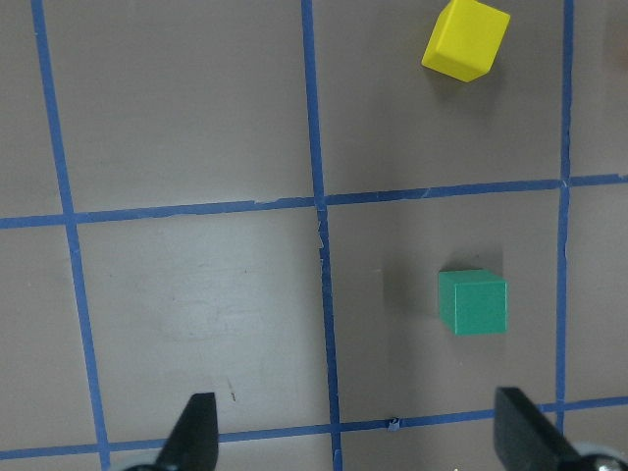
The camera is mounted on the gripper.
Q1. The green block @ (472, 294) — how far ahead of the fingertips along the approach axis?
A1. About 248 mm, forward only.

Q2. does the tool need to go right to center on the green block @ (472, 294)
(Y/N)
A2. Y

